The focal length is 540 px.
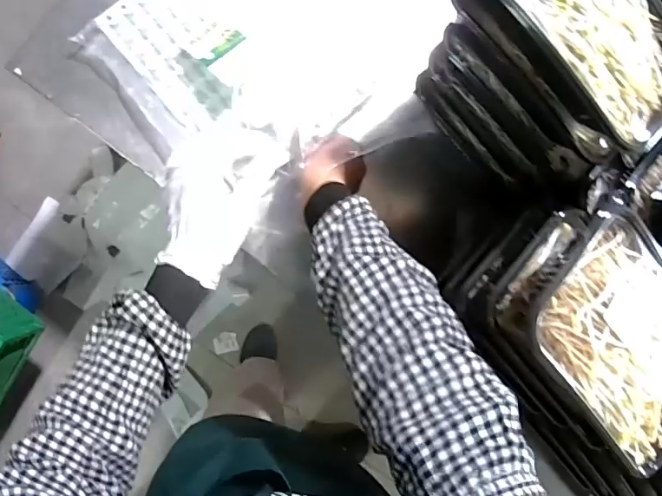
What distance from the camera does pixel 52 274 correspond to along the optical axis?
4.213 feet

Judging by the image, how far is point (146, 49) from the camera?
557mm

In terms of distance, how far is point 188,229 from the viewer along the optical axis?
42.1 cm

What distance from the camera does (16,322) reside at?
2.889 feet

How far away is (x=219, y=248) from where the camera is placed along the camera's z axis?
430mm

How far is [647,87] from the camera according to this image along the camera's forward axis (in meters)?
0.328

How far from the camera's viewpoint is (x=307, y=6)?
0.577 meters

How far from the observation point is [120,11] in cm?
54.9
